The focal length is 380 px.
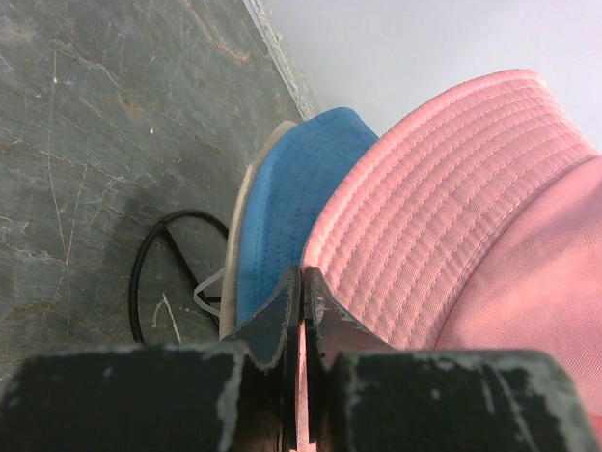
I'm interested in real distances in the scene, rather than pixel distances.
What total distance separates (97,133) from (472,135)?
221mm

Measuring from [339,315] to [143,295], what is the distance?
0.20 m

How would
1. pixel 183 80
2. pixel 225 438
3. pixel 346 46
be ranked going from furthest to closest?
pixel 346 46 > pixel 183 80 > pixel 225 438

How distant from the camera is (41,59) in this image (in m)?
0.21

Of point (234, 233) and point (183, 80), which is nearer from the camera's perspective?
point (234, 233)

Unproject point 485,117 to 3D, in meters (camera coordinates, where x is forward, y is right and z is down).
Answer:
(0.176, 0.088, -0.052)

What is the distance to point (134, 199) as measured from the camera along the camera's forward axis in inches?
10.30

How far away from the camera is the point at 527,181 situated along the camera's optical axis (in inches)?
6.87

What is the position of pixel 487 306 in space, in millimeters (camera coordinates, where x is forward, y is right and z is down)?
(162, 82, 35)

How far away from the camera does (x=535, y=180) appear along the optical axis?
17.5 cm

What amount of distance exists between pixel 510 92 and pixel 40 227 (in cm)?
25.1

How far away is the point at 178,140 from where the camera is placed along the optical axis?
312 millimetres

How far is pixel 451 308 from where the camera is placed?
0.544 feet

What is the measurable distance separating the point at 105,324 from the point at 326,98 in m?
0.44

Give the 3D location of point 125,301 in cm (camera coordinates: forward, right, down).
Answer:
(24.3, -11.3, 4.9)

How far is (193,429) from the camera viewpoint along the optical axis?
30 millimetres

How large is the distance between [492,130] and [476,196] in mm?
34

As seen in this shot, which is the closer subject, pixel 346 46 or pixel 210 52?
pixel 210 52

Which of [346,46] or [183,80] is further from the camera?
[346,46]

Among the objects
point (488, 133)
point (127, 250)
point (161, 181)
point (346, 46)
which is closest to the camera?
point (488, 133)

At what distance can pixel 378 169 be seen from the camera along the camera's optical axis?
0.16 metres

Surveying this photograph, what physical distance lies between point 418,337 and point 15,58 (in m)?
0.25

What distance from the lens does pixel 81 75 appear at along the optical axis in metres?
0.24
